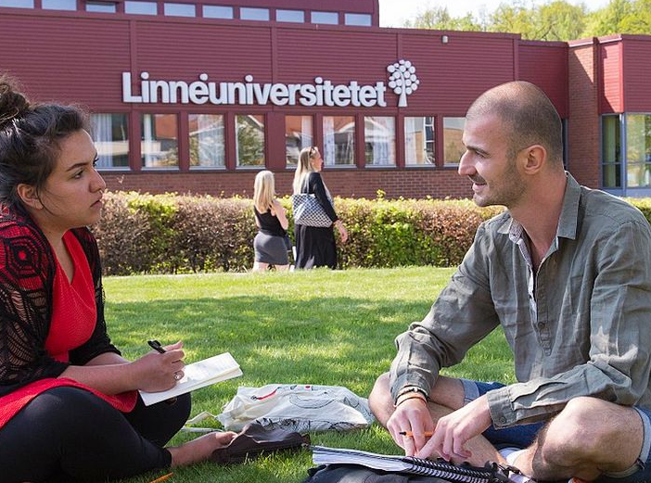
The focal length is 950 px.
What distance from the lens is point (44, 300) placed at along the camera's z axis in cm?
352

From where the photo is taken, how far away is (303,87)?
2599 cm

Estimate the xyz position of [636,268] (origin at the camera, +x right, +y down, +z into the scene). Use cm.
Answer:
(99, 9, 305)

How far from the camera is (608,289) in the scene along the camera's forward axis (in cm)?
306

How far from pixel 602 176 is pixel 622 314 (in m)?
28.5

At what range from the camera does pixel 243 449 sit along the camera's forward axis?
4054 mm

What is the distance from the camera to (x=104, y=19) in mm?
23796

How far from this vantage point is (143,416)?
4117 millimetres

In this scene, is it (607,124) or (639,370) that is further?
(607,124)

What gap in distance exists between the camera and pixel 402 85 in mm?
27097

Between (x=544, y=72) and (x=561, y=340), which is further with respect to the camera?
(x=544, y=72)

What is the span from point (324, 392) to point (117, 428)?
1.62 meters

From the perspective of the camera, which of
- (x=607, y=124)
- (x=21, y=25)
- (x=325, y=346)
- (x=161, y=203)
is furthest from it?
(x=607, y=124)

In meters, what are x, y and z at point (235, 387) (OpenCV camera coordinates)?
(-0.54, 0.87, 5.65)

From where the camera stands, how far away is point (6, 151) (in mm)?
3567

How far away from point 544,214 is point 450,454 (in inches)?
34.6

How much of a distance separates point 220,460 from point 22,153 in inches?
59.8

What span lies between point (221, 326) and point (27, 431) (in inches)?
183

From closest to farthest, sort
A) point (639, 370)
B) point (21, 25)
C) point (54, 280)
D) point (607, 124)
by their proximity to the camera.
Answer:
1. point (639, 370)
2. point (54, 280)
3. point (21, 25)
4. point (607, 124)

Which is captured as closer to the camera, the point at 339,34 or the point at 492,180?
the point at 492,180

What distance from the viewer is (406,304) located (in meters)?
9.23

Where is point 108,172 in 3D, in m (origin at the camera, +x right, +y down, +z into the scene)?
(-5.49, -1.73, 23.73)

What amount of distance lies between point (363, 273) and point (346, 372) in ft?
22.0
